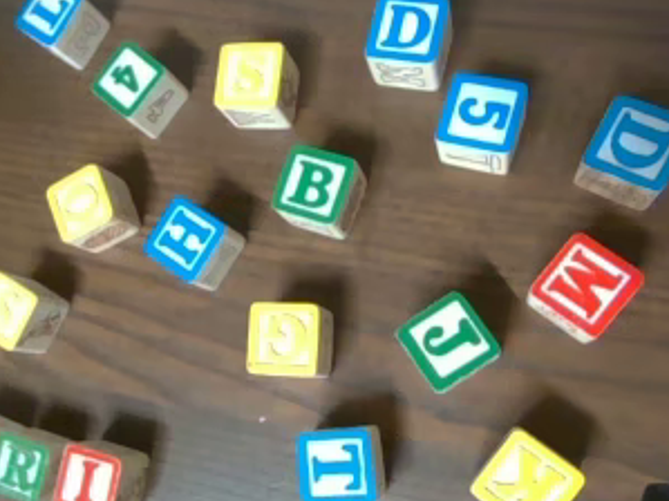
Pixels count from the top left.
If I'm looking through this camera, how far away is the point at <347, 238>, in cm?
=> 33.7
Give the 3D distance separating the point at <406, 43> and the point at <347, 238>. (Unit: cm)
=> 8.7
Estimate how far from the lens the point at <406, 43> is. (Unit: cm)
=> 31.8
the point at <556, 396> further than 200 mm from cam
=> Yep
